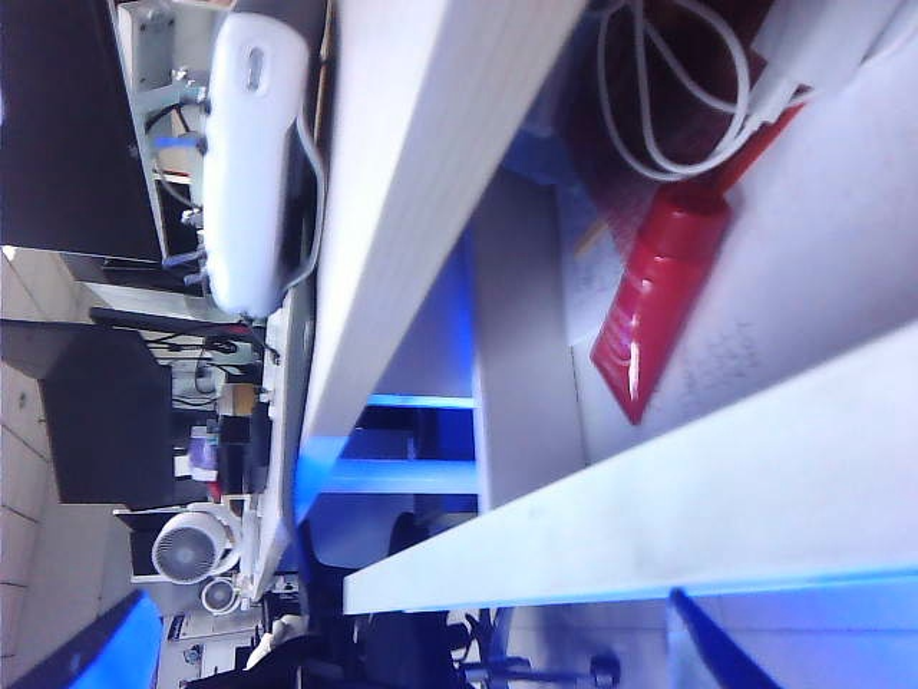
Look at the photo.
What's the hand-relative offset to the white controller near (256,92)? Left 9.2 centimeters / up 2.3 centimeters / forward 24.9 centimeters
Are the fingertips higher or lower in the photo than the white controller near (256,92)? Lower
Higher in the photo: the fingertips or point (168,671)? The fingertips
